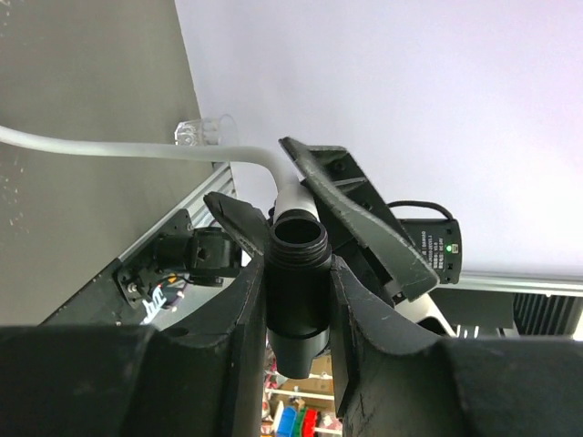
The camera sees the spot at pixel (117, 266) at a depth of 0.499 m.
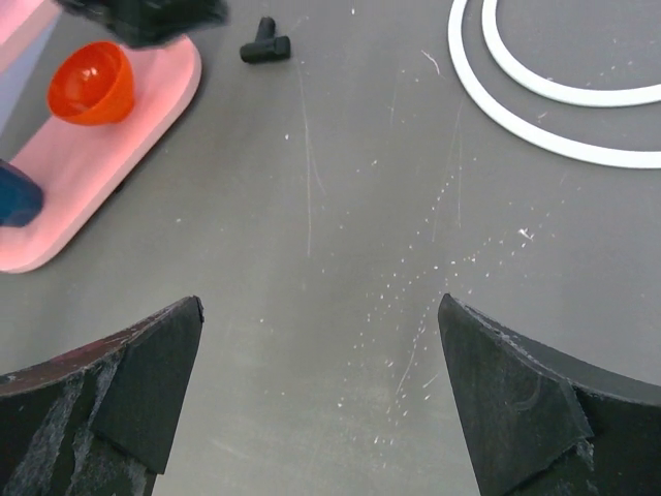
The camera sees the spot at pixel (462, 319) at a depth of 0.122 m.
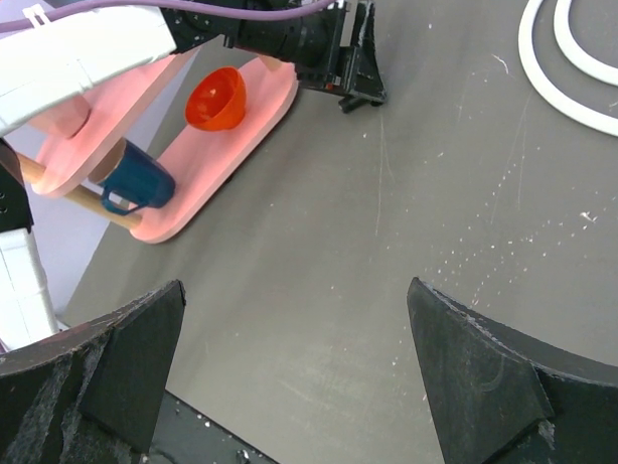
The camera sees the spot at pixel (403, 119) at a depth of 0.508 m.
